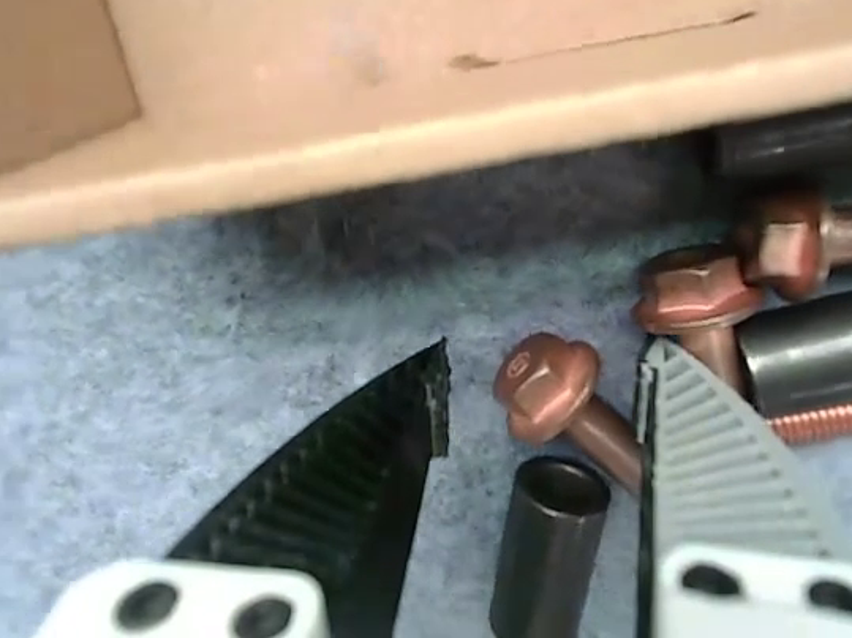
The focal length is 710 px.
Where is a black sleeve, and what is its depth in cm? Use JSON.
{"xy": [550, 550], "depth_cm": 12.6}
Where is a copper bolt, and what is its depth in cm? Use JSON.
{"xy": [557, 400], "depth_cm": 11.5}
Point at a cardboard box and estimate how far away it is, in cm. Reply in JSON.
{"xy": [449, 135], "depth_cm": 6.6}
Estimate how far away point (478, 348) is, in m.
0.131
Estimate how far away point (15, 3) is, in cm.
9.0
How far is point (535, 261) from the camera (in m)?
0.125
